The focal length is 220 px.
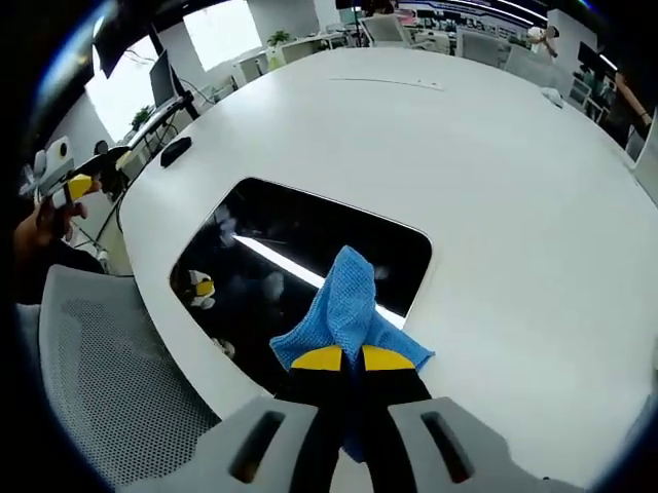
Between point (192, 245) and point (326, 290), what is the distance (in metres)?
0.188

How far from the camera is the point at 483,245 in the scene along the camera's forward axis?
15.2 cm

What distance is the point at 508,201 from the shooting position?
0.169m

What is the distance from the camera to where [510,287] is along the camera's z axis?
13.0 centimetres

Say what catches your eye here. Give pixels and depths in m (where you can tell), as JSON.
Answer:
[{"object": "mirror", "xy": [298, 272]}, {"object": "grey mesh chair", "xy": [113, 401]}, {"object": "blue cleaning cloth", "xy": [348, 308], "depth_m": 0.103}]

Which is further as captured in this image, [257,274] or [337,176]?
[337,176]

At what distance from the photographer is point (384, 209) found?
0.612 ft

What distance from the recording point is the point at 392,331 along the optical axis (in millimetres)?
109

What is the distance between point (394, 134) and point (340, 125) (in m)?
0.081

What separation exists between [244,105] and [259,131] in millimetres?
266

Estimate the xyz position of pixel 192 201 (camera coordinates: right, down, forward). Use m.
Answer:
(-0.214, -0.068, 0.258)

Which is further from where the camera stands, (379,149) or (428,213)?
(379,149)

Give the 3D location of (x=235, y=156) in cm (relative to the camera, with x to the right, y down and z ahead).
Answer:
(-16.4, -14.6, 29.3)

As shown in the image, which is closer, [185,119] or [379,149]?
[379,149]

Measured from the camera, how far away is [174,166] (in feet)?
1.189

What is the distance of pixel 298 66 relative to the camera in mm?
645

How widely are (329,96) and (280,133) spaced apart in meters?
0.154

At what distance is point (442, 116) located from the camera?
0.862 ft
